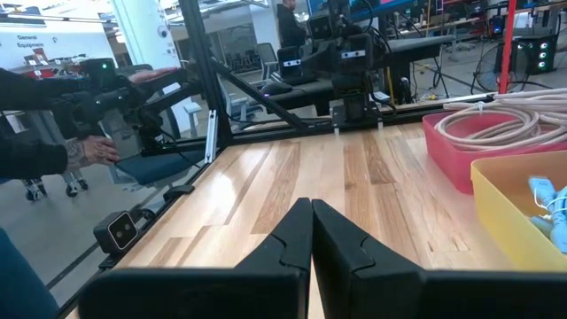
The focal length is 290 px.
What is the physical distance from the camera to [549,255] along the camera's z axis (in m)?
0.22

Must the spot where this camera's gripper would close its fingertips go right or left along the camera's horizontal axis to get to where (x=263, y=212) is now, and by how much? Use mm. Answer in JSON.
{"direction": "left", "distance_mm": 45}

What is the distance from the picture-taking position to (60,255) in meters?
2.01

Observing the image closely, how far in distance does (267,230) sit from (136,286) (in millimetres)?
385

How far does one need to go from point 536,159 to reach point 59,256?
259.0 centimetres

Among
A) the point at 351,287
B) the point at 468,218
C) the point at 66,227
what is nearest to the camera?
the point at 351,287

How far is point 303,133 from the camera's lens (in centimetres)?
77.1

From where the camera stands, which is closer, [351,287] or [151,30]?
[351,287]

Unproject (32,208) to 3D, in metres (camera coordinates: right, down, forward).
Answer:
(-2.545, 0.471, 2.878)

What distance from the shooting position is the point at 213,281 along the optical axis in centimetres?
3.5

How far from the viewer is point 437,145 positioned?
47.1 centimetres

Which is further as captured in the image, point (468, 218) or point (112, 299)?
point (468, 218)

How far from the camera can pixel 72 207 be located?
8.950 feet

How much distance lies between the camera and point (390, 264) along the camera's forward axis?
0.06 meters

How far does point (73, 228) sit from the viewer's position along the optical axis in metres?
2.35

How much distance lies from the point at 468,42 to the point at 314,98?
5891mm

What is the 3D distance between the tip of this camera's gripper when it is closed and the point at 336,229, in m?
0.03

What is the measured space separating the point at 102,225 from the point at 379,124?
0.61 meters

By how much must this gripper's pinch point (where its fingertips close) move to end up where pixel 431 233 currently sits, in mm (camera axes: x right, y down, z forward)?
(165, 67, 235)

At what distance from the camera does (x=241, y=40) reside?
4870mm

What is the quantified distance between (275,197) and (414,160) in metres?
0.26

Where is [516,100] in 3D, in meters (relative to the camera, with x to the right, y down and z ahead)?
(0.360, -0.095, 0.443)

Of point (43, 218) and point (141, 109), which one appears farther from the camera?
point (43, 218)

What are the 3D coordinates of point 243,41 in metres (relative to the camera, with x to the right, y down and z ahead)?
(-0.710, -2.046, 4.880)

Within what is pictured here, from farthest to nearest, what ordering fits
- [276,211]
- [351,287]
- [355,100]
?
[355,100], [276,211], [351,287]

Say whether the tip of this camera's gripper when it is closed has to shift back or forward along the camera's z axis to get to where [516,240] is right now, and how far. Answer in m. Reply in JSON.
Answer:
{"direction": "forward", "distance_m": 0.153}

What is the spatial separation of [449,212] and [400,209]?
5.9 centimetres
